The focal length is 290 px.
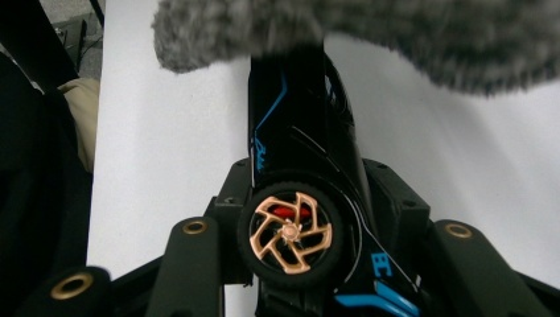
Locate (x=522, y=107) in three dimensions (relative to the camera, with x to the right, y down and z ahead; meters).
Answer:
(0.125, -0.026, 0.147)

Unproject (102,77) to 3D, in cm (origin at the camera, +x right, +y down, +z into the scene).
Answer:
(-10.8, -4.9, 17.4)

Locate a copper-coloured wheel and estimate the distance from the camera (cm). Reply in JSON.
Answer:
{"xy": [288, 231], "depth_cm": 6.5}

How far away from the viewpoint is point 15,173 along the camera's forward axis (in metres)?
0.189

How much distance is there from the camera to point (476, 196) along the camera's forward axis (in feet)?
0.420

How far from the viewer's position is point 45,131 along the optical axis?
0.743ft

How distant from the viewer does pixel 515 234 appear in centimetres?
12.0

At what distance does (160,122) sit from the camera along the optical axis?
0.511 ft

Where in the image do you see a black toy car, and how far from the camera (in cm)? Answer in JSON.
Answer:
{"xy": [297, 144], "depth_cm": 7.8}

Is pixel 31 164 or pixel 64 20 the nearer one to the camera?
pixel 31 164

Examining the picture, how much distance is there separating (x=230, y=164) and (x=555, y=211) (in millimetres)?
145

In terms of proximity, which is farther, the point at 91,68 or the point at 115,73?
the point at 91,68

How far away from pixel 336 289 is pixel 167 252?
0.037m

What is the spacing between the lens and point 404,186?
8.0 centimetres

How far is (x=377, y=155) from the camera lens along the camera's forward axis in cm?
14.1

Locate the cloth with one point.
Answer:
(408, 33)

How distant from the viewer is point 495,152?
13.7 centimetres

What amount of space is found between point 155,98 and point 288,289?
140 millimetres

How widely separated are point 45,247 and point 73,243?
15 millimetres

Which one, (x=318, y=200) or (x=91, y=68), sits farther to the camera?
(x=91, y=68)
